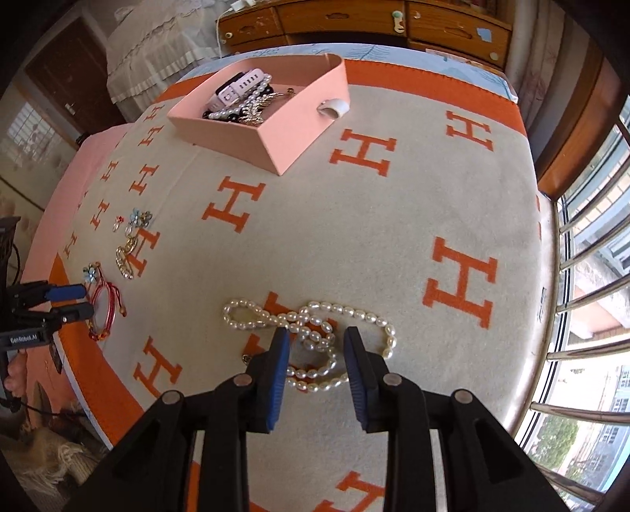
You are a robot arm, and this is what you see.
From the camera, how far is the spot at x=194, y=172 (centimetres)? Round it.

20 centimeters

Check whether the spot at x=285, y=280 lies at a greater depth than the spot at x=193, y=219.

nope

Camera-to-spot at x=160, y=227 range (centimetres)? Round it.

19 centimeters

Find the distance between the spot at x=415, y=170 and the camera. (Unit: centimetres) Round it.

15 centimeters

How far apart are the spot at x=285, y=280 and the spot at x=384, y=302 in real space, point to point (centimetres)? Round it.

6 centimeters

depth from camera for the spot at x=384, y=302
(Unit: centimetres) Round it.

13 centimeters

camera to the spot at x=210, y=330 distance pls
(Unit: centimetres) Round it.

15 centimeters

